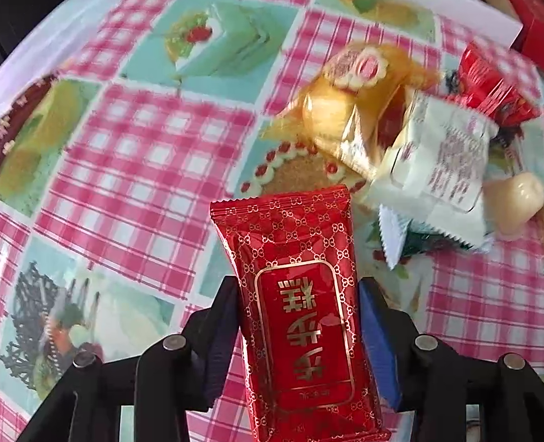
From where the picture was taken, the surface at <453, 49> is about 21.3 centimetres away.
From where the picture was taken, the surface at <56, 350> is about 14.5 centimetres away.
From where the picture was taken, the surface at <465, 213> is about 13.0 centimetres away.
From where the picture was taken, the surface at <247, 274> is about 12.0 centimetres away.
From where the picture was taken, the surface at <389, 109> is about 14.9 centimetres away.
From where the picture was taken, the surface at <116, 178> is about 17.6 centimetres away.
